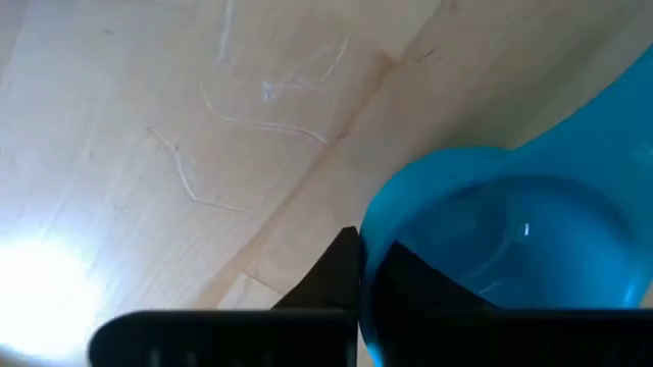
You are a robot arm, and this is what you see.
[request] How far off is the point at x=584, y=282 from whoever took this picture?
[reply] 11.7 centimeters.
[request] How far into the scene is the point at x=17, y=227, counting from the camera?
[reply] The depth is 11.7 centimeters.
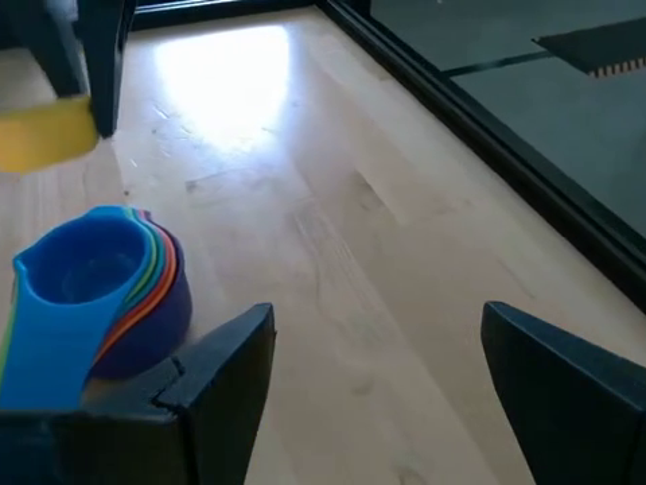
[request] How far off is the point at x=295, y=173 from whoever took this picture?
[reply] 37.3 centimeters.
[request] How far into the scene is the point at x=210, y=74, counting from the camera?
[reply] The depth is 48.0 centimeters.
